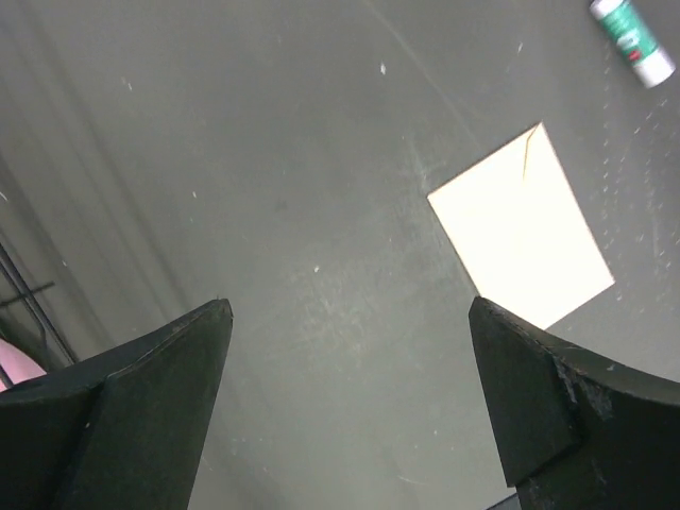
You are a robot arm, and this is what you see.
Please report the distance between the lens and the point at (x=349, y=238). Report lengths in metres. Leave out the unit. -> 0.329
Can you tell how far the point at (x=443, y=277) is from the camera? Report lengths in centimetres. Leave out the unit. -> 34.7
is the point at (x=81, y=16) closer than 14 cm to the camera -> No.
